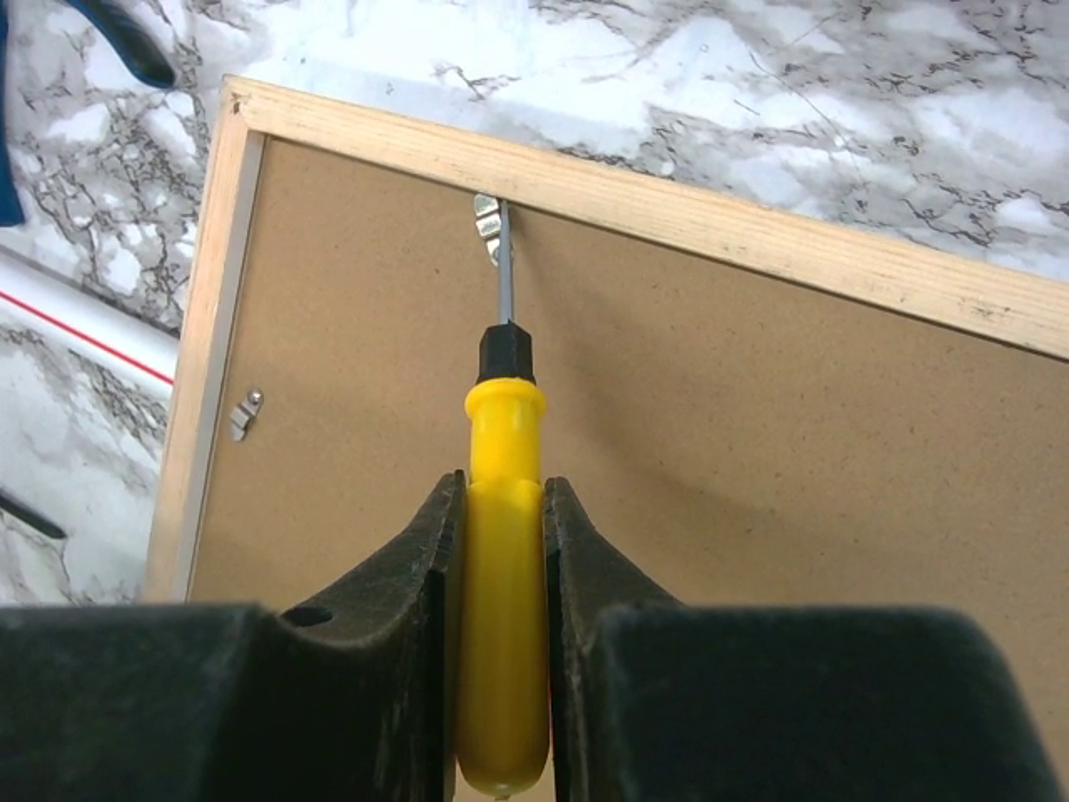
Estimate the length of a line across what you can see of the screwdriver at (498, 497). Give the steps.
True size ≈ 1.5 cm
Edges: (466, 497), (542, 497)
Size in the image = 542 − 466 = 76 px
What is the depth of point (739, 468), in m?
0.186
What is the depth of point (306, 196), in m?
0.217
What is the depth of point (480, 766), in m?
0.100
